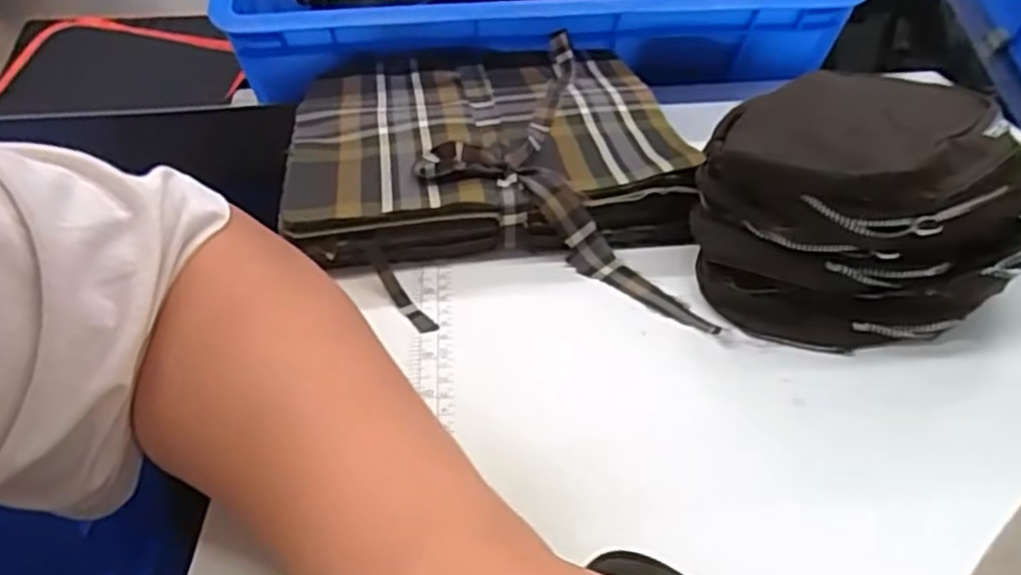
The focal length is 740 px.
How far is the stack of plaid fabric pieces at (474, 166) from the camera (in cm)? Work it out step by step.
Edges: (283, 183), (696, 183)
True size ≈ 27.4 cm
Apparent size = 696 − 283 = 413 px
Depth = focal length × true size / apparent size = 740 × 27.4 / 413 = 49.1 cm
